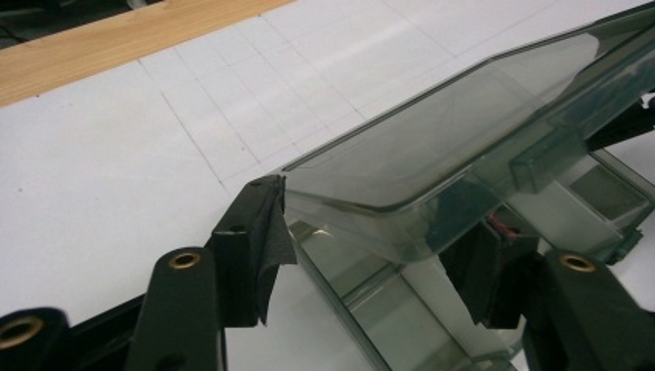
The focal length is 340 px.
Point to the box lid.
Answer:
(431, 146)

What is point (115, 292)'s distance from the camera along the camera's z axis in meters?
0.201

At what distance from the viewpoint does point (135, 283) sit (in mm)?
206
